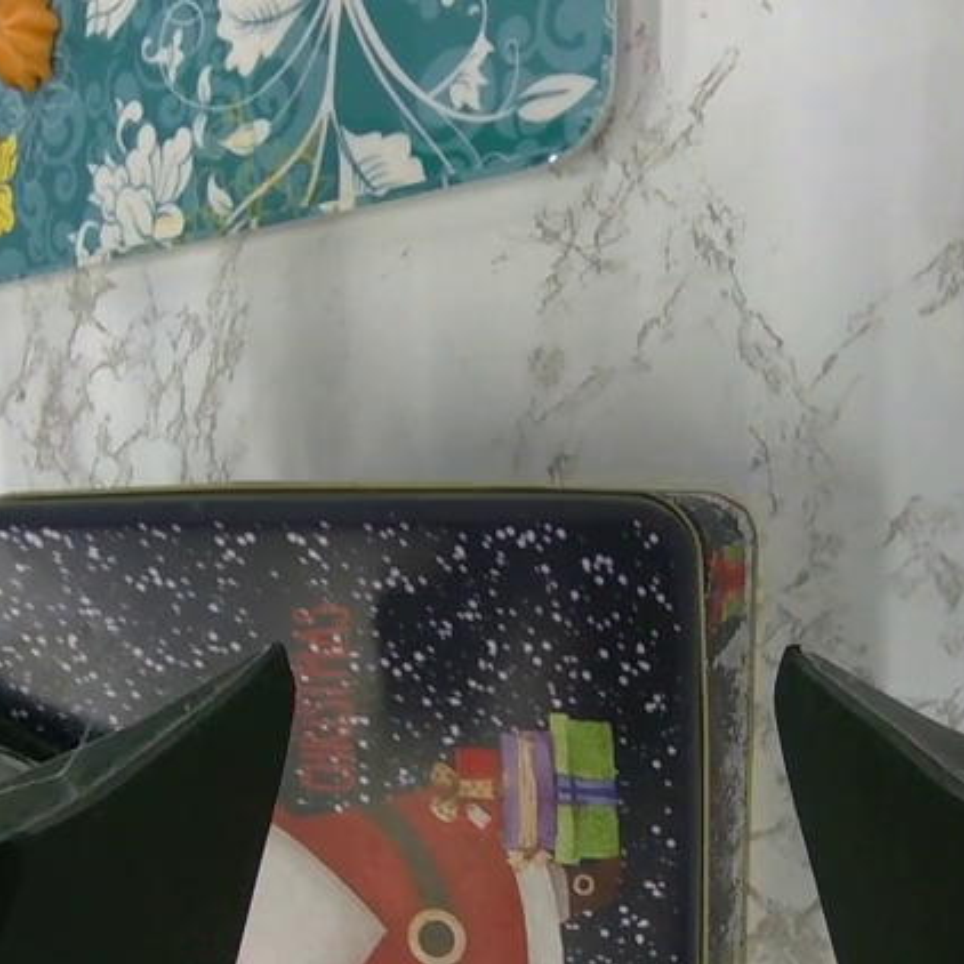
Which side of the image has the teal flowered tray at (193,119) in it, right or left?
left
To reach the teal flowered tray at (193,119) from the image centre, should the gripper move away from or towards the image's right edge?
away from
